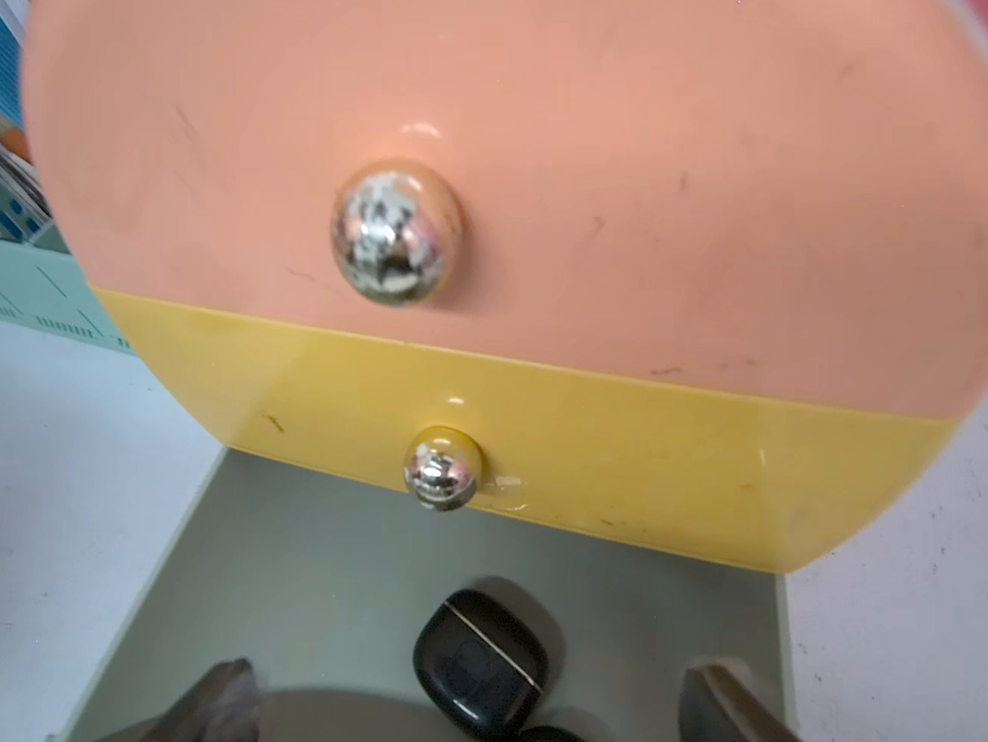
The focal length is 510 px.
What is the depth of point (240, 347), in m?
0.147
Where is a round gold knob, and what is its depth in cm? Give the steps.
Location: (394, 217)
Endpoints: (331, 233), (463, 233)
Size in pixels = 463 - 331 = 132 px
Physical size ~ 2.3 cm
Depth = focal length * physical size / size in pixels = 510 * 2.3 / 132 = 8.9 cm
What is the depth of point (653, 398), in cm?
11.5
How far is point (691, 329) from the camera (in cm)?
9.9
